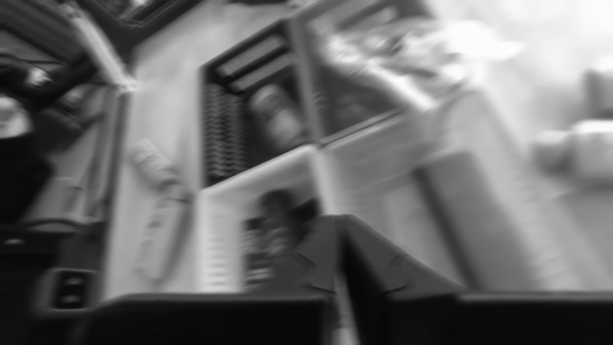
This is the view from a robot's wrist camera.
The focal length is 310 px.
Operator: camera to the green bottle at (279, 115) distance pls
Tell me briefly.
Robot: Somewhere near 11.9 inches.
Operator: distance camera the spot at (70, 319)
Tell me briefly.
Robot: Roughly 13.0 inches from the viewpoint.
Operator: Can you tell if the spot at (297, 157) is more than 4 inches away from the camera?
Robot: Yep.
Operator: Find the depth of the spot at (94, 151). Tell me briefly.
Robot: Somewhere near 84.9 inches.
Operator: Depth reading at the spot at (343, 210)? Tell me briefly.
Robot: The spot at (343, 210) sits about 8.3 inches away.
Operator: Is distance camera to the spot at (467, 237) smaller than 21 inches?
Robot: Yep.
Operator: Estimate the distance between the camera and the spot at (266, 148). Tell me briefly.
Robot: Maybe 13.0 inches.
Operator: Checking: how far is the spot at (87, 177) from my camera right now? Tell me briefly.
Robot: 81.4 inches from the camera.
